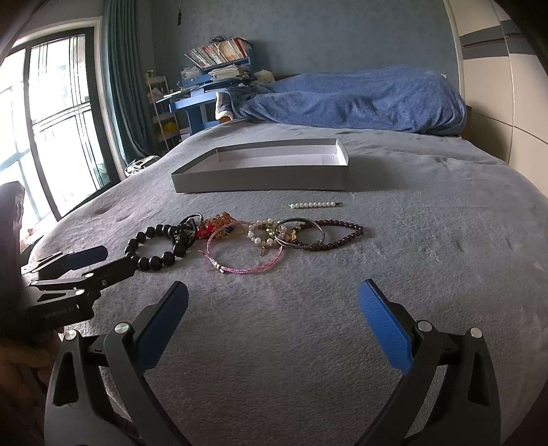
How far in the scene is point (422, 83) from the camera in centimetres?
65.7

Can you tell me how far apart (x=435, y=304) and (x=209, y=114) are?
2340mm

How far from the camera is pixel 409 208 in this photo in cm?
22.4

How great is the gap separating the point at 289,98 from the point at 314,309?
1149mm

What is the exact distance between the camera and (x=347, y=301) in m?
0.133

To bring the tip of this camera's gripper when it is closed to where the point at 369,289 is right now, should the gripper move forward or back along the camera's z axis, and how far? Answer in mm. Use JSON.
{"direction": "back", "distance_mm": 34}

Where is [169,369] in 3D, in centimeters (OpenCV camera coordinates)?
(-6.4, 9.0, 9.8)

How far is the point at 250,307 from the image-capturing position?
140mm

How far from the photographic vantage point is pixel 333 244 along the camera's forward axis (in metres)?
0.187

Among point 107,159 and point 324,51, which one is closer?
point 324,51

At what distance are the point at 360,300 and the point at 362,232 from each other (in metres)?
0.105

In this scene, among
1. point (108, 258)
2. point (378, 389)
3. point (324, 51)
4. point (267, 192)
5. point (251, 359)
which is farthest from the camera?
point (324, 51)

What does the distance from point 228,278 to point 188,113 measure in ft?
6.840

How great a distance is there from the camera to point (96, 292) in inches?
4.50

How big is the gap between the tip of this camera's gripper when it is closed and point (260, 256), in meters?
0.061

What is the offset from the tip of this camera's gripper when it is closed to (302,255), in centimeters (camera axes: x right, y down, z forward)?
(2.6, -1.0, 5.4)

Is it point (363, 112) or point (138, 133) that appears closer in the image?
point (363, 112)

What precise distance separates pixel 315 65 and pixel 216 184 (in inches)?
69.33

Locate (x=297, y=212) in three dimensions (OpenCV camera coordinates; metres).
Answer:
(0.031, -0.015, 0.248)

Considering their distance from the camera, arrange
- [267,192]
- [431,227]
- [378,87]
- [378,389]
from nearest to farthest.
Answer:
[378,389], [431,227], [267,192], [378,87]

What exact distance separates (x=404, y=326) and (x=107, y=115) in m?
2.348

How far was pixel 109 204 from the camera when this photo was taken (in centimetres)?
36.7

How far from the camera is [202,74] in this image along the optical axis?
5.004 feet

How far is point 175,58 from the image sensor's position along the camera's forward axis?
1.581 metres

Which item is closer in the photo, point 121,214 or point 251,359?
point 251,359

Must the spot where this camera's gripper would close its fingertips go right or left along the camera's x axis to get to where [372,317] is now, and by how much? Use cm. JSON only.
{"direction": "right", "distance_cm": 4.9}

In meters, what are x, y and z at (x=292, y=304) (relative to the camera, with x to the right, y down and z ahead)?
(0.015, 0.055, 0.139)
